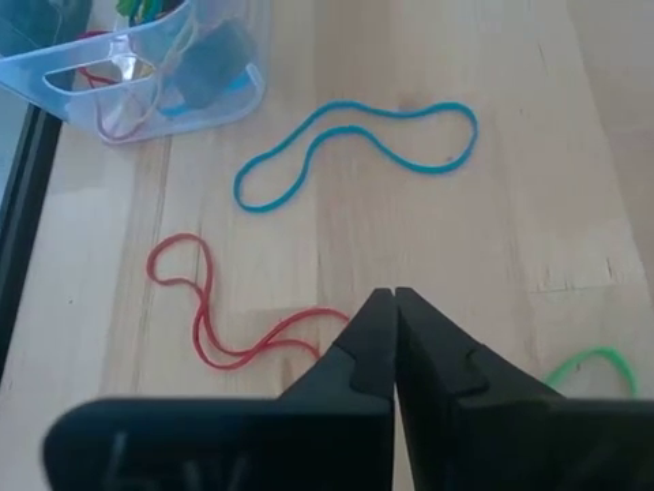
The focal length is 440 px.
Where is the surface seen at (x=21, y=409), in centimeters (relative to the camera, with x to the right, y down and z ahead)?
(-16.1, 8.7, 23.9)

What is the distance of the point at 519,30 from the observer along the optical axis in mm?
231

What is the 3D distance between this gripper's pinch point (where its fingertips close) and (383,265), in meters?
0.100

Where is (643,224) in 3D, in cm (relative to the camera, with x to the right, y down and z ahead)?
(13.5, -0.9, 18.0)

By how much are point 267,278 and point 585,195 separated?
0.502 feet

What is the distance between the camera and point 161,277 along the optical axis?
24.2cm

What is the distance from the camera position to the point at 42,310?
257mm

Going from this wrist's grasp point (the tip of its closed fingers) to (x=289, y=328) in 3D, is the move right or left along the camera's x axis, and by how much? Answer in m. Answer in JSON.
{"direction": "left", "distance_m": 0.033}

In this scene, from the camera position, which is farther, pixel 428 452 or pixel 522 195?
pixel 522 195

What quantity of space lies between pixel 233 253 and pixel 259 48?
5.28 inches

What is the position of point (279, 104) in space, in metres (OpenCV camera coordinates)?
(-0.027, -0.082, 0.259)

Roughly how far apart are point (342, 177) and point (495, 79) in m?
0.094

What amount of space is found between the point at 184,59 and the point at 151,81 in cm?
2.0

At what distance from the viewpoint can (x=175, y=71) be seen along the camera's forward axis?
0.743 feet

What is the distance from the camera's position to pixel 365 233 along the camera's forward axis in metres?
0.216

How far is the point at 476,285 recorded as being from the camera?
0.630 ft

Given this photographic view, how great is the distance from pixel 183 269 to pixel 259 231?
46mm

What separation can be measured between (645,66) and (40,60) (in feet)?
0.935

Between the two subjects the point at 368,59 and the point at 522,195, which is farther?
the point at 368,59

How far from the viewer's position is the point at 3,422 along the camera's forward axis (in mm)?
240

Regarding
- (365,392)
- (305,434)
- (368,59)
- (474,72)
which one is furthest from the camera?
(368,59)

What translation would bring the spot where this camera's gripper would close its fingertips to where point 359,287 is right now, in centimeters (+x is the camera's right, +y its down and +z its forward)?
(-0.1, 0.1, 9.9)

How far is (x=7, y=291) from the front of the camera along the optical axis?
26.8 centimetres

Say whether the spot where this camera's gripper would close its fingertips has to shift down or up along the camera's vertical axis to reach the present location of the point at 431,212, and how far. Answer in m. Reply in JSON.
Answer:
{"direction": "up", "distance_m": 0.035}

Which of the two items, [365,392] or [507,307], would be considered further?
[507,307]

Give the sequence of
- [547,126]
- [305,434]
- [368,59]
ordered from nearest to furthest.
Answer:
[305,434], [547,126], [368,59]

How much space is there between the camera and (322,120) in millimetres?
246
